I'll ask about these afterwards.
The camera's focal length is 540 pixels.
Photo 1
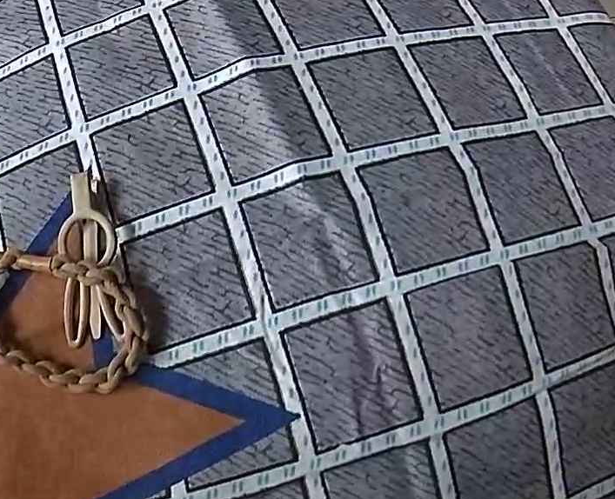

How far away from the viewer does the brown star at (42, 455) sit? About 0.147 meters from the camera.
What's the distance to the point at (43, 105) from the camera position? About 0.180 meters from the camera.
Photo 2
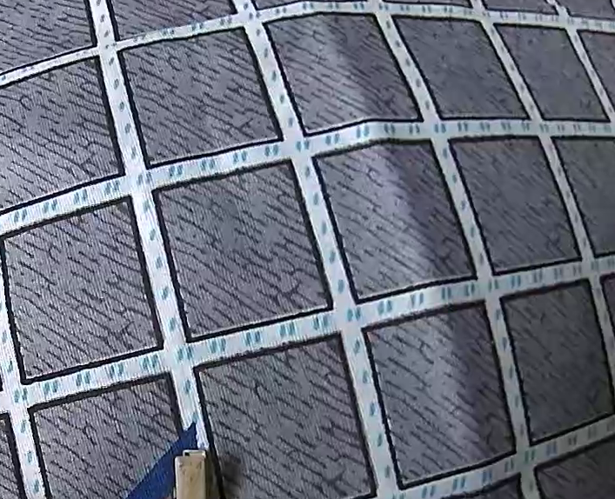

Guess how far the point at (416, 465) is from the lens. Estimated at 0.120 meters.
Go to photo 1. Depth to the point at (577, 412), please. Somewhere near 0.163 meters.
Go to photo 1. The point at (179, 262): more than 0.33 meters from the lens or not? nope
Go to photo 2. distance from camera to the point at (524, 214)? That's 0.146 meters.
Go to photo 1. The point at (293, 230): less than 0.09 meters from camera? nope
